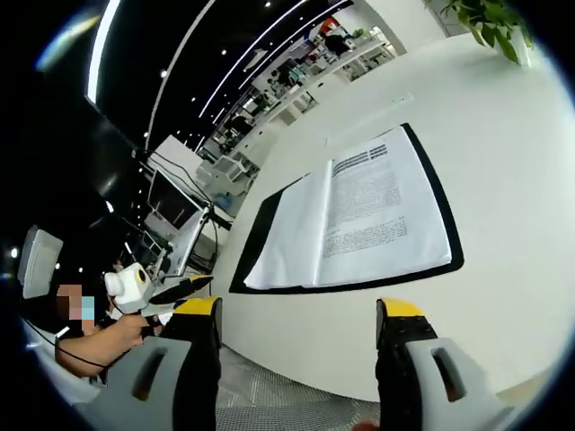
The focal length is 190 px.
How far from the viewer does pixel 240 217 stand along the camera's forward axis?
0.725m

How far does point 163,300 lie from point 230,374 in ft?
0.636

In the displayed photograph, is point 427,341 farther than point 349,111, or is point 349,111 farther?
point 349,111

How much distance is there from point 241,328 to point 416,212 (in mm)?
369

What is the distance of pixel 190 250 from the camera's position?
0.543m

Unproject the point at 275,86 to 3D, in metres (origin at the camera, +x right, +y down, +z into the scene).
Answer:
(-0.595, -3.970, 4.625)

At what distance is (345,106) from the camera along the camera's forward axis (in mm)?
630

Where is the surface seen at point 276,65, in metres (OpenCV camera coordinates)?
(-0.579, -4.677, 4.345)

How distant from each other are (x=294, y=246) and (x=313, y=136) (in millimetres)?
497

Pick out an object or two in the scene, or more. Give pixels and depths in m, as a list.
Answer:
- folder [359,215]: 0.272 m

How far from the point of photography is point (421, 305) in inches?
5.82

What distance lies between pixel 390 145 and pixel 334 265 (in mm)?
246

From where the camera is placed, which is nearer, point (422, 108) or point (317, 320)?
point (317, 320)

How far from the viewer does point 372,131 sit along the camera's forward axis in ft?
1.297

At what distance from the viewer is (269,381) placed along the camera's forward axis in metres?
0.212

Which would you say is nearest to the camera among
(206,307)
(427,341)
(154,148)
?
(427,341)

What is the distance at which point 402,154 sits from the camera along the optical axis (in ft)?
0.906

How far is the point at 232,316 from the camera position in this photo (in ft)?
1.226
